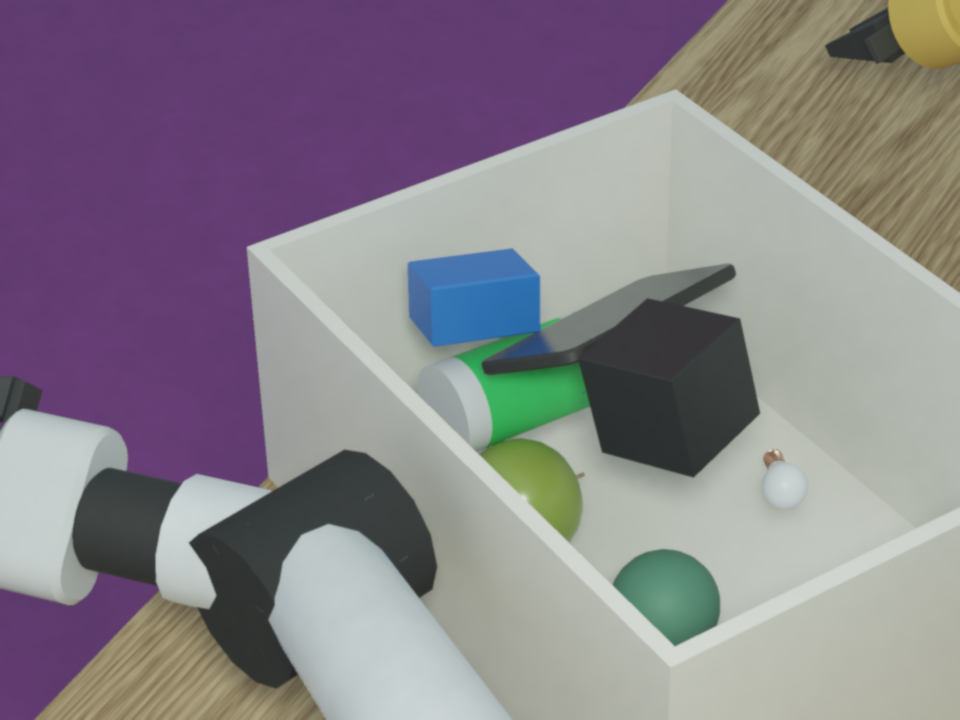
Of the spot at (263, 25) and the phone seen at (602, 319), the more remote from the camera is the spot at (263, 25).
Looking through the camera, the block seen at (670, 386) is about 1.2 m away.
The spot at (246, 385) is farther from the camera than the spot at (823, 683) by 1.8 m.
